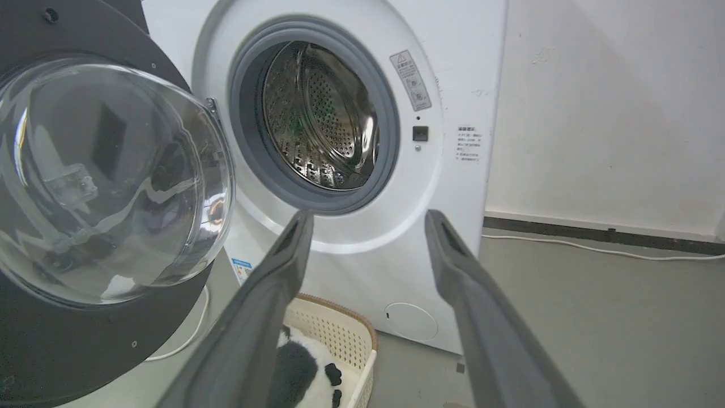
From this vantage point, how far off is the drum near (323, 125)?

about 78.1 cm

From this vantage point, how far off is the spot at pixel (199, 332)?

about 69.9 cm

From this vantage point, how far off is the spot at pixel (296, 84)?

about 64.8 cm

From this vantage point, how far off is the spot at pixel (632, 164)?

about 73.8 cm

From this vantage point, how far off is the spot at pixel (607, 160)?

about 75.9 cm

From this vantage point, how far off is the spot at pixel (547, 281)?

about 75.2 cm

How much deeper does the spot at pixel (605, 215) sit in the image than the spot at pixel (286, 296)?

about 73.7 cm

